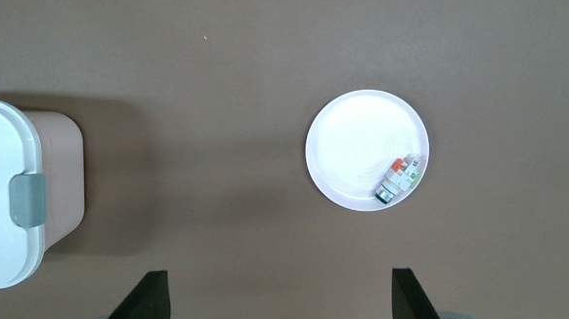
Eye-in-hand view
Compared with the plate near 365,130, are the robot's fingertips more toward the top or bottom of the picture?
bottom
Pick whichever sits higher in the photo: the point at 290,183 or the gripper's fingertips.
the point at 290,183
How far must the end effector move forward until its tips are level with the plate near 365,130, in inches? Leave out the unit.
16.4
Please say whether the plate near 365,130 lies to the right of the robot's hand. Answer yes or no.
yes
